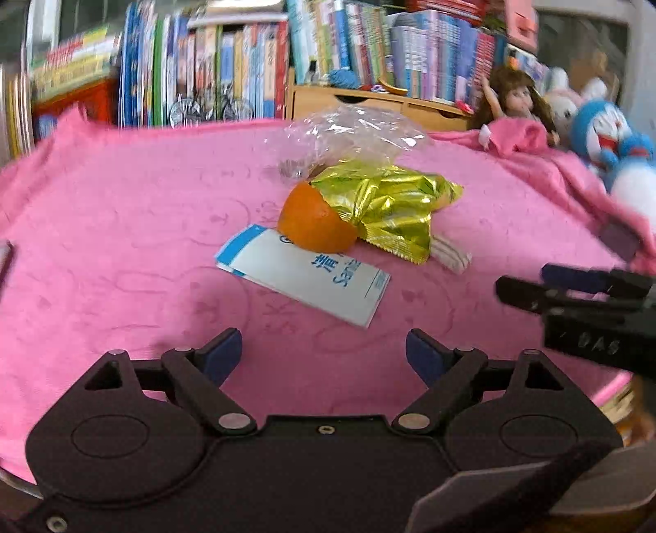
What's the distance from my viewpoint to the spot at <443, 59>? approximately 0.556 metres
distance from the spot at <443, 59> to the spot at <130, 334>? approximately 0.747 metres
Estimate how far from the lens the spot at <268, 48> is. approximately 0.494 metres
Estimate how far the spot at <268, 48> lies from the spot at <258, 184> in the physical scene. approximately 0.381 metres
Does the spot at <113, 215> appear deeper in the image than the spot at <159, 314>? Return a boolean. true
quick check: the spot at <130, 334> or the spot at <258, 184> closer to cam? the spot at <130, 334>
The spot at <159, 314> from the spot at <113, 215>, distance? approximately 0.155 metres
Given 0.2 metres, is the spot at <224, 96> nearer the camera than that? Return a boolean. false
